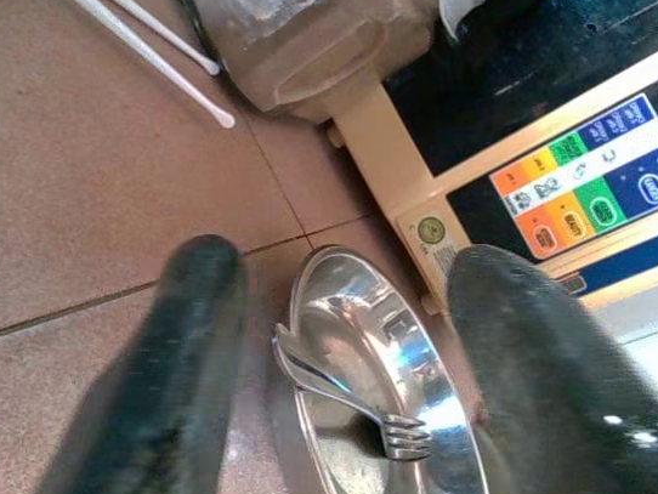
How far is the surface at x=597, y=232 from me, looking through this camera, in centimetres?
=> The depth is 31.9 cm.
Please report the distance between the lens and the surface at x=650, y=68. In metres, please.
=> Estimated at 0.291 m.
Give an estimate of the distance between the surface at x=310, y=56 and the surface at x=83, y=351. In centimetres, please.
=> My estimate is 19.3 cm.
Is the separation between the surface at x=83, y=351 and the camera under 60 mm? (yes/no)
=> no
